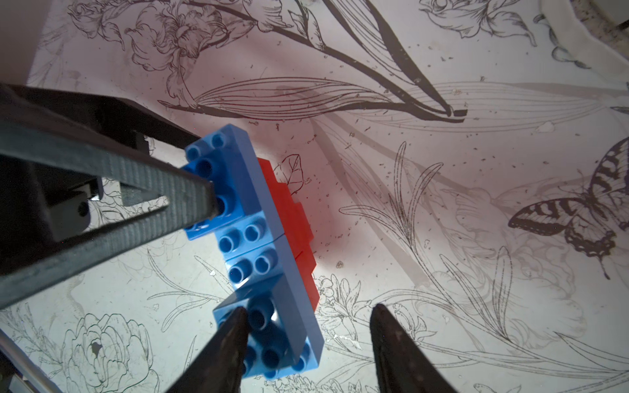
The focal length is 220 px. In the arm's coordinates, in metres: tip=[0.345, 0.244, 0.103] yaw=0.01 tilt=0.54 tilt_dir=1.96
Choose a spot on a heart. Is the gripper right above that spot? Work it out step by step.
Heart: pixel (258, 238)
Spot straight below the gripper: (334, 260)
Gap right in the picture ≈ -0.029 m
Gap up in the picture ≈ 0.030 m
Picture right, in the arm's axes = (cos(yaw), sin(yaw)) = (cos(0.01), sin(0.01)) = (1.000, 0.010)
Picture up, in the arm's axes = (-sin(yaw), cos(yaw)) = (-0.010, 1.000)
Move = gap right · picture right + gap up · picture up = -0.029 · (1.000, 0.010) + 0.030 · (-0.010, 1.000) = (-0.029, 0.030) m
Goal = tip + move = (0.345, 0.244) + (-0.029, 0.030) = (0.316, 0.274) m
Distance to move = √((-0.029)² + 0.030²) = 0.042 m
Lined up (within 0.02 m)? 0.042 ≥ 0.02, so no
